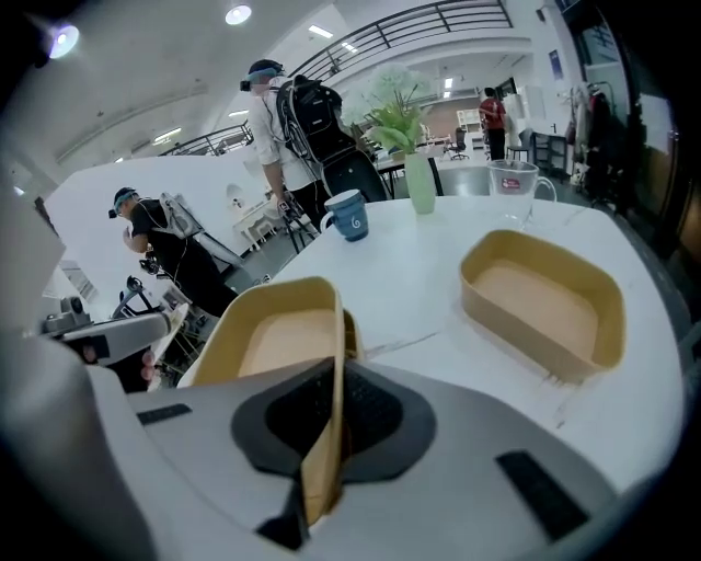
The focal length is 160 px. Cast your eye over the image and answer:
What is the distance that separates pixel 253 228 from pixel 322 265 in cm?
360.4

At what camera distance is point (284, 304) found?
16.7 cm

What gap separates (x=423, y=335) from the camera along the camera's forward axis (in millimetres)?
150

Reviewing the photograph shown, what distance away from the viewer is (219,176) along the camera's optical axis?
2654mm

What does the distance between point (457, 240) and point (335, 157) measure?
778mm

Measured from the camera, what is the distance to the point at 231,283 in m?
2.652

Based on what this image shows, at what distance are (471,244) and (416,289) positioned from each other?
118mm

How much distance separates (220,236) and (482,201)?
377.1 cm

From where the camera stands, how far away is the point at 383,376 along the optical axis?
83 mm

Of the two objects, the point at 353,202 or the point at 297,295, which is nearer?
the point at 297,295

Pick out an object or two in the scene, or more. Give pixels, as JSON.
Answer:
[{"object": "clear glass", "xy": [512, 181]}]

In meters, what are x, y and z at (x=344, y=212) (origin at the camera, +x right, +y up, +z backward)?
(0.004, 0.125, -0.293)

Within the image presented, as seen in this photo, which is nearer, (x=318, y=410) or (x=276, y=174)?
(x=318, y=410)

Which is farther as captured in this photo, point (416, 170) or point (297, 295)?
point (416, 170)

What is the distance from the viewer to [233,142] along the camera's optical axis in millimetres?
3472

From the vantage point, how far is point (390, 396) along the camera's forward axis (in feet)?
0.213

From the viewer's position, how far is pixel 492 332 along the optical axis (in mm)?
119

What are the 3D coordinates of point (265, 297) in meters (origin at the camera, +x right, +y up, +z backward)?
(-0.081, -0.019, -0.166)
